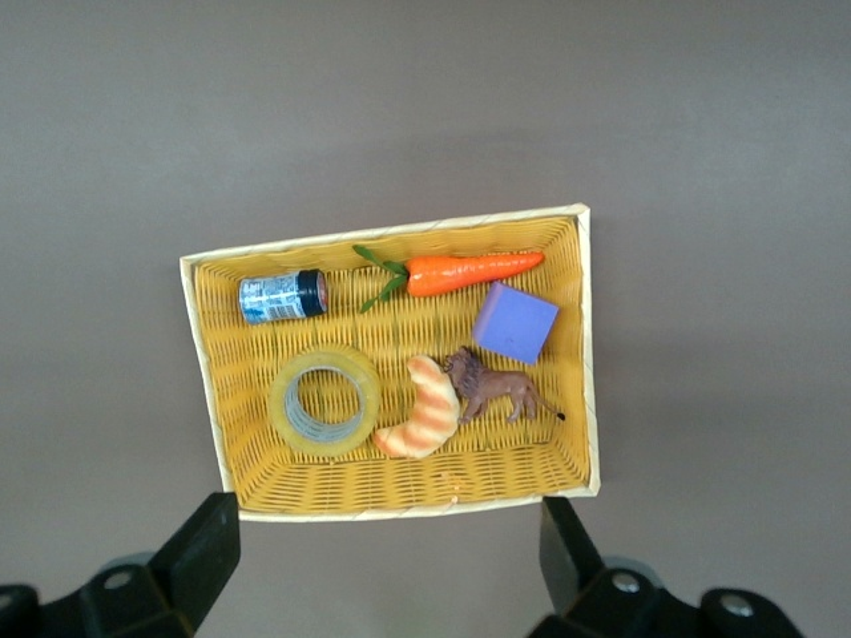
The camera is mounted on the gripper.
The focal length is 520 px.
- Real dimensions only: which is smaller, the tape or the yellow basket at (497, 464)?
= tape
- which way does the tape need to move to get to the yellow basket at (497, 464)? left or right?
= right
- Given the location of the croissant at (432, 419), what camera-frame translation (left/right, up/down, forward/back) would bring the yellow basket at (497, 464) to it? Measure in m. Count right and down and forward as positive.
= (-0.071, -0.053, -0.020)
